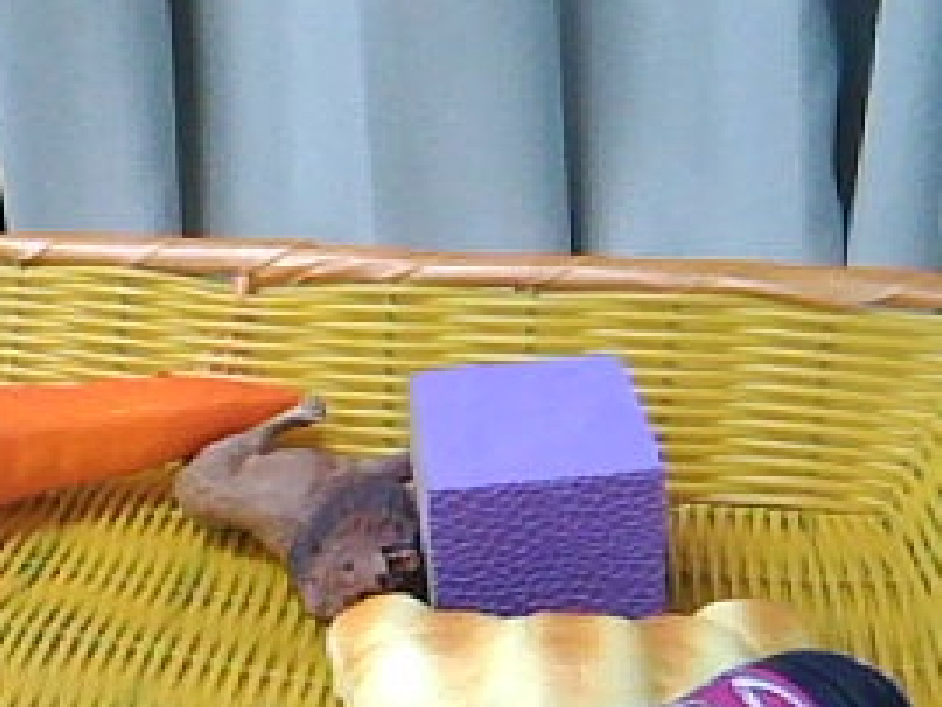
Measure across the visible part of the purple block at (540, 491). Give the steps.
Real size ≈ 6.0 cm
Endpoints: (419, 501), (663, 481)
Size in the image = √((663 − 419)² + (501 − 481)²) = 245 px
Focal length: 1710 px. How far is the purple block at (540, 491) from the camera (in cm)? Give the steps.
Distance = focal length × real size / size in the image = 1710 × 6.0 / 245 = 41.9 cm
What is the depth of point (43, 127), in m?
0.699
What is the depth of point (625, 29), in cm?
66.3
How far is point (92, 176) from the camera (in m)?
0.709
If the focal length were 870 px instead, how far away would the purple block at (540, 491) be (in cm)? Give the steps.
Distance = focal length × real size / size in the image = 870 × 6.0 / 245 = 21.3 cm
